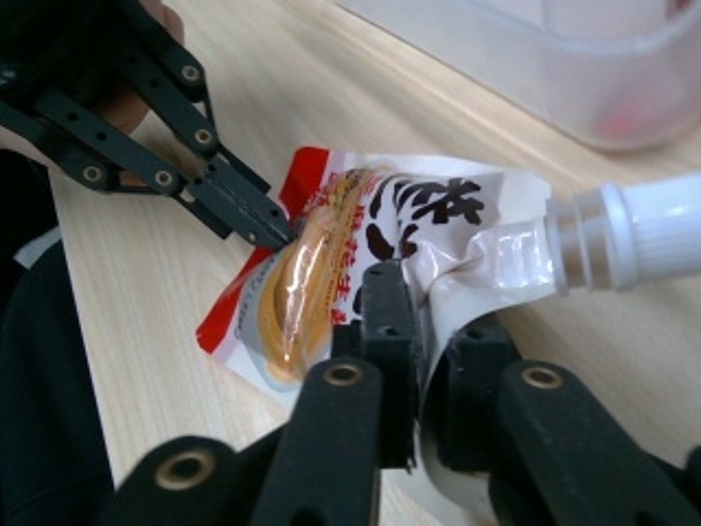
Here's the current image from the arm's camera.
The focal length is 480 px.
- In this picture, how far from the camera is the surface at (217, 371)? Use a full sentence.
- The depth of the surface at (217, 371) is 18.3 cm.
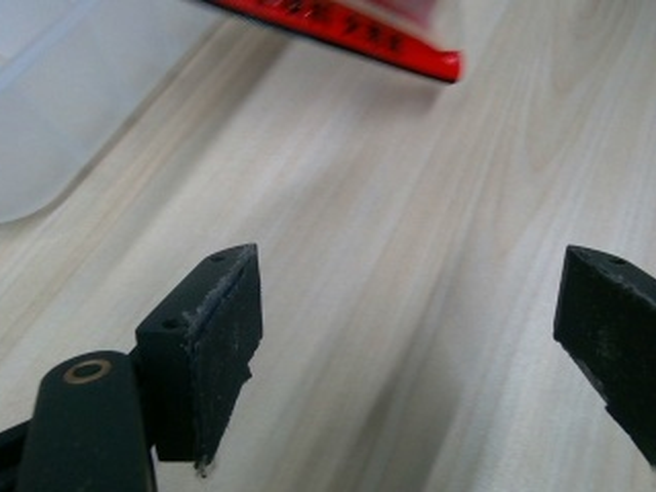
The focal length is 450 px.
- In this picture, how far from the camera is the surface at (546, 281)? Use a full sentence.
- The depth of the surface at (546, 281) is 14.4 cm.
